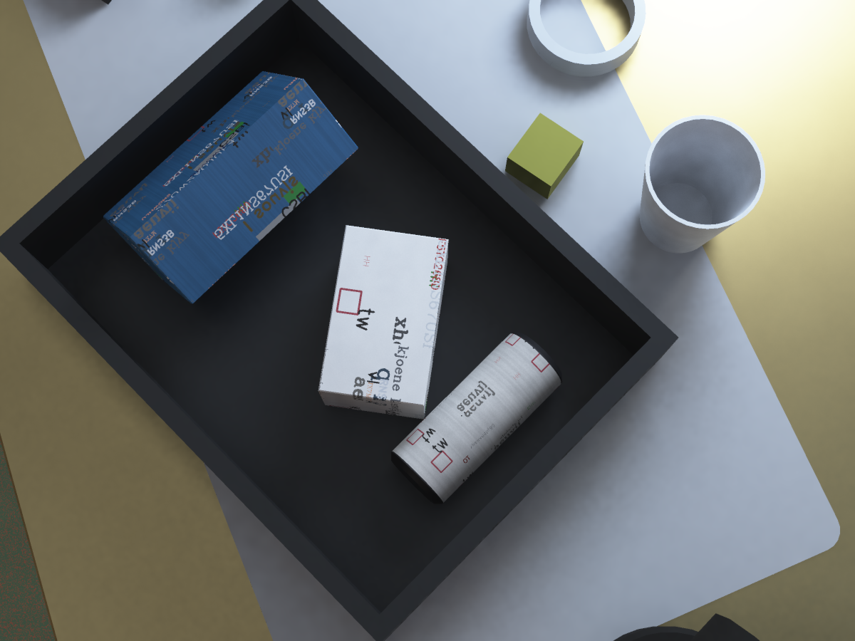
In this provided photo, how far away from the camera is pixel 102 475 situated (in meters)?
0.989

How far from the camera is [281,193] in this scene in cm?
94.6

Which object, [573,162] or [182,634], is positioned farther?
[573,162]

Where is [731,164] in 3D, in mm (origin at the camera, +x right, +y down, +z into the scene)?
(225, -116, 971)

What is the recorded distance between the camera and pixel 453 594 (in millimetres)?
968

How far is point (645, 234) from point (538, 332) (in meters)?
0.117

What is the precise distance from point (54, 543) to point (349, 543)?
0.723 feet

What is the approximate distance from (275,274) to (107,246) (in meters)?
0.134

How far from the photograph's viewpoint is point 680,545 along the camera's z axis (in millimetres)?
975

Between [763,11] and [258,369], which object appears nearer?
[258,369]

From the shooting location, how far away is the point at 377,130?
1046 mm

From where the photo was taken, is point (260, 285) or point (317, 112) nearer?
point (317, 112)

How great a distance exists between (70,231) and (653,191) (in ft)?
1.443

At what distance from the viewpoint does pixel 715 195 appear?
1015 millimetres

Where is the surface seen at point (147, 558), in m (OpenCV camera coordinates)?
(-0.208, 0.177, 0.975)

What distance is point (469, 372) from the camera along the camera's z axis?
3.287ft

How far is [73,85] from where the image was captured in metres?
1.058

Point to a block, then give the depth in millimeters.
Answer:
(543,155), 1010 millimeters

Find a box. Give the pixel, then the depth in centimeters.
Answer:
(384, 322), 94.5 centimeters
